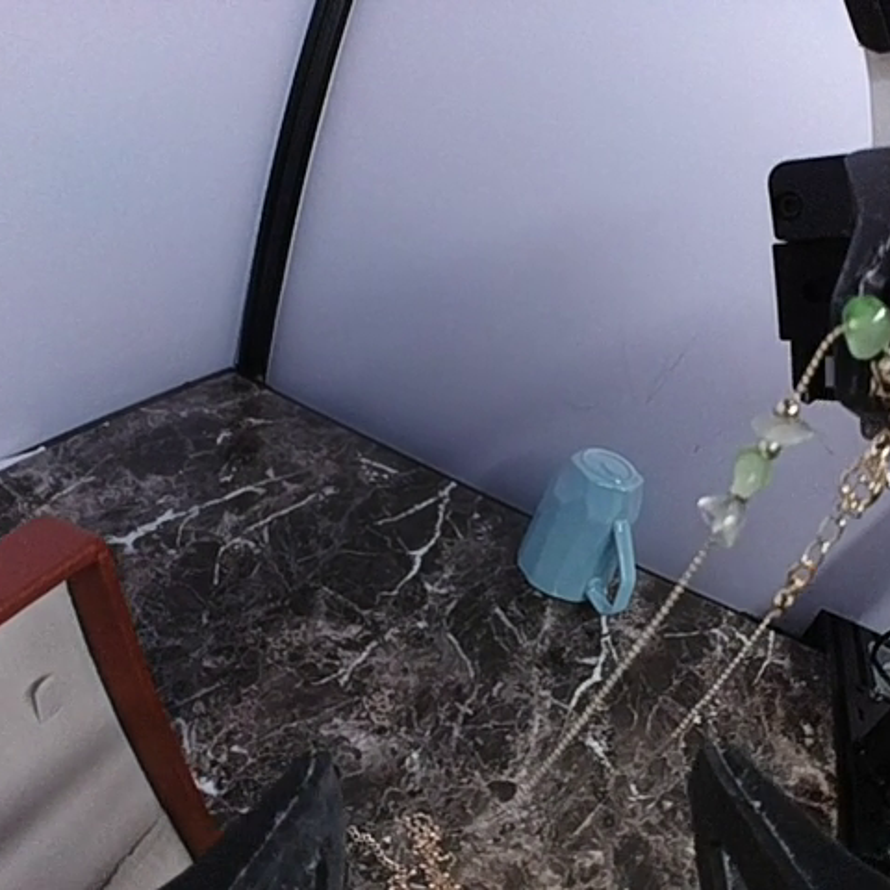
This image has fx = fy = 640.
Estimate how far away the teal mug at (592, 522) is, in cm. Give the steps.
True size ≈ 12.9 cm
Edges: (565, 602), (616, 453)
Apparent size = sqrt((616 - 565)^2 + (602 - 453)^2) = 157 px
Depth = focal length * true size / apparent size = 640 * 12.9 / 157 = 52.6 cm
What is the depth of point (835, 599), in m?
0.61
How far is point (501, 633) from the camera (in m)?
0.46
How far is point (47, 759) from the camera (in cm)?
12.2
